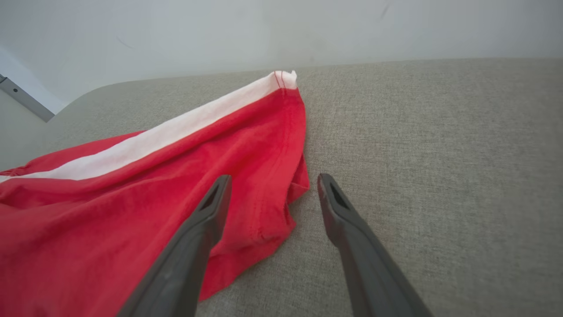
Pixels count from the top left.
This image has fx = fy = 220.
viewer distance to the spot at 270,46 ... 0.365 metres
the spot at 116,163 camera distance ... 0.175 metres
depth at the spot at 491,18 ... 0.253 metres
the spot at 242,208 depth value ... 0.123 metres
